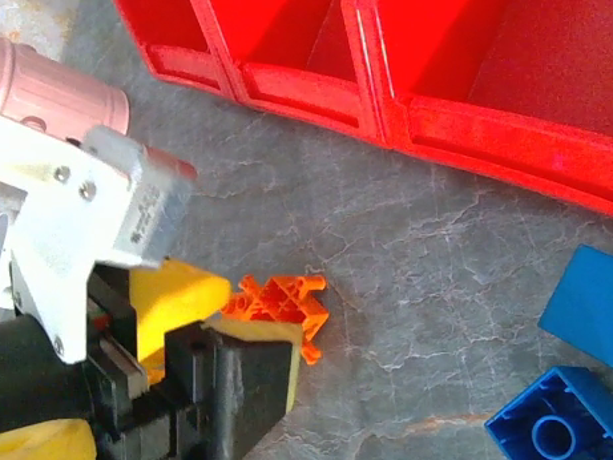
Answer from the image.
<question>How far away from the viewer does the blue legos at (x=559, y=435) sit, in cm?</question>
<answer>15.6 centimetres</answer>
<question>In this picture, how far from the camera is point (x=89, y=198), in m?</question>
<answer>0.175 metres</answer>
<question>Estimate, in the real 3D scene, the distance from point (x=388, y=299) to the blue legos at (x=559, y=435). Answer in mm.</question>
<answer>108 millimetres</answer>
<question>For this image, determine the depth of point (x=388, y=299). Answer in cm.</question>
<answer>25.2 centimetres</answer>
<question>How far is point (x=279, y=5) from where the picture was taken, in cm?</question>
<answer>30.3 centimetres</answer>
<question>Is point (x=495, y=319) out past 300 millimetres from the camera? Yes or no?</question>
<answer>No</answer>
